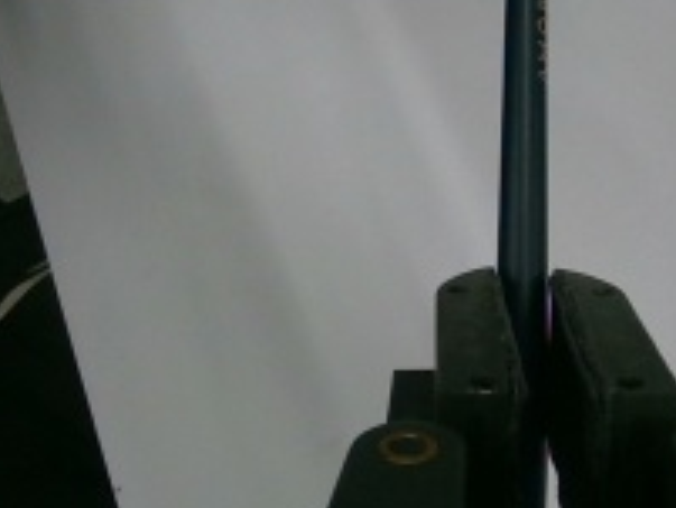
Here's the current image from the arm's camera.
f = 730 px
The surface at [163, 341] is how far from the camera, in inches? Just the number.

10.1

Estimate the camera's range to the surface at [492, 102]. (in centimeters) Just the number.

24.9

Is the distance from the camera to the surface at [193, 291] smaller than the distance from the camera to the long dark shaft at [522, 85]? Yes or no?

no

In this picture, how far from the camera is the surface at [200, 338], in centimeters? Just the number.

25.4

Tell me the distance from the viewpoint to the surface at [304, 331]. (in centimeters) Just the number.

24.5

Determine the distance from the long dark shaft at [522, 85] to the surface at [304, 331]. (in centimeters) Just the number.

17.0

